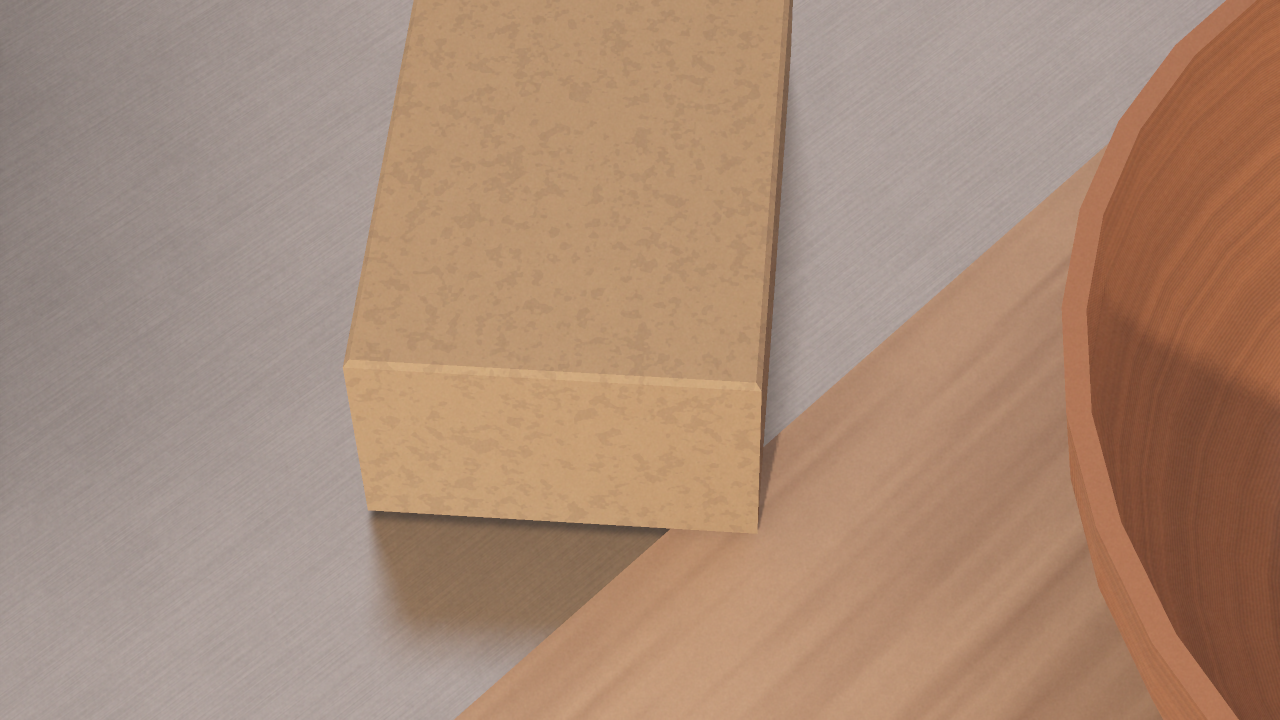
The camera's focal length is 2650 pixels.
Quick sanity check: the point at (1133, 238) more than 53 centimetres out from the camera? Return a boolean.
false
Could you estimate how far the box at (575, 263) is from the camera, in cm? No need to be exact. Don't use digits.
thirty-seven centimetres
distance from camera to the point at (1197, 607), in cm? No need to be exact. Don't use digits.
thirty-four centimetres
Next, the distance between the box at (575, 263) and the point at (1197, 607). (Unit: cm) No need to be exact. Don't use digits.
ten centimetres
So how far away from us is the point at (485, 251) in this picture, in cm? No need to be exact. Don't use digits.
thirty-seven centimetres
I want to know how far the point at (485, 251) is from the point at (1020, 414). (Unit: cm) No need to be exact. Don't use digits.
eight centimetres
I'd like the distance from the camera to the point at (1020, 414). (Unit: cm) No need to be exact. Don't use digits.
thirty-nine centimetres
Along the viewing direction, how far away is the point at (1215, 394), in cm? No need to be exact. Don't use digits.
thirty-six centimetres
